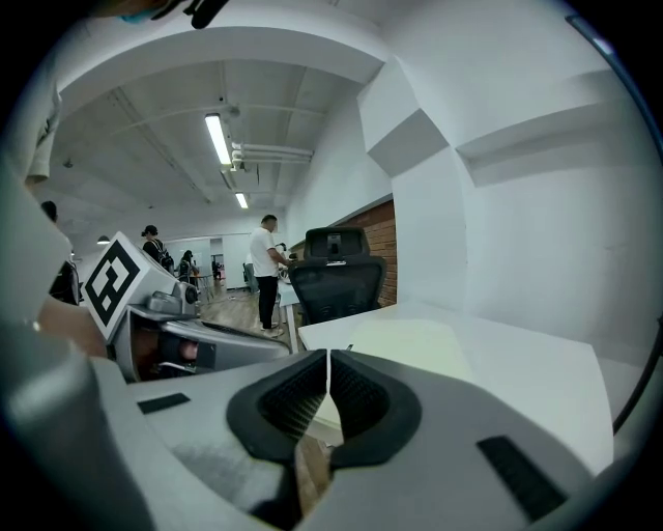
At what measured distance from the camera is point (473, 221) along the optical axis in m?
0.49

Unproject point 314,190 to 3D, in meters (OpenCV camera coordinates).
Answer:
(-0.266, -1.241, 2.285)

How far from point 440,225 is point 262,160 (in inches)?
109.22

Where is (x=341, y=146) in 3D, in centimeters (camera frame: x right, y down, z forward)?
(10.8, -133.4, 144.0)

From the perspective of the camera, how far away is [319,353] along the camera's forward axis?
0.329ft

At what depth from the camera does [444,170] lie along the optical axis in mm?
527

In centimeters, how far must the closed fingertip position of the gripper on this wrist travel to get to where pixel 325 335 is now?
41.0

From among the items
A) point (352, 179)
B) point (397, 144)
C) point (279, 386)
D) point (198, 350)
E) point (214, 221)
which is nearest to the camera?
point (279, 386)

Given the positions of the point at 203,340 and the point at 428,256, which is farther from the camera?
the point at 428,256

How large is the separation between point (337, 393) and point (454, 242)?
71.3 centimetres

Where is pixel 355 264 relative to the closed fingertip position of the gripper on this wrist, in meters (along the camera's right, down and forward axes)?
(0.127, -0.075, 0.648)

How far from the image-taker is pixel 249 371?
2.70 inches

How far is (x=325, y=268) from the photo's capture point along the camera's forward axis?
0.77 meters

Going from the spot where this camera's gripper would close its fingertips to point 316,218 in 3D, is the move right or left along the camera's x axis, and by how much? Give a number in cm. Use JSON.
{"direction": "left", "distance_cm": 21.9}

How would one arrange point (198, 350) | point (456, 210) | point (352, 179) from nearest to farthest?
point (198, 350)
point (456, 210)
point (352, 179)

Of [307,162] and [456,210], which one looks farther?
[307,162]

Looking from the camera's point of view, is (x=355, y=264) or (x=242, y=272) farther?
(x=242, y=272)

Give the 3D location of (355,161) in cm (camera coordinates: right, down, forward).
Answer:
(22.3, -98.8, 125.0)

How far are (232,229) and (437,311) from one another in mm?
5195

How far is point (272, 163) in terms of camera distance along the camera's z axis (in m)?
2.64

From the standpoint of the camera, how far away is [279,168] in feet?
9.41

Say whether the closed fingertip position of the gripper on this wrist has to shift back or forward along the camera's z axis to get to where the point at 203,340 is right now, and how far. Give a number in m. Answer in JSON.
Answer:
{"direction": "back", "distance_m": 0.019}

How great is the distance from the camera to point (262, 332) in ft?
6.68

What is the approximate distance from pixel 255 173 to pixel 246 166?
0.978 feet

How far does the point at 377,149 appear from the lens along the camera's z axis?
0.71m

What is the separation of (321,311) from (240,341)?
822 mm

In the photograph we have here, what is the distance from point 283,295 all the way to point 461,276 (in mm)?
1239
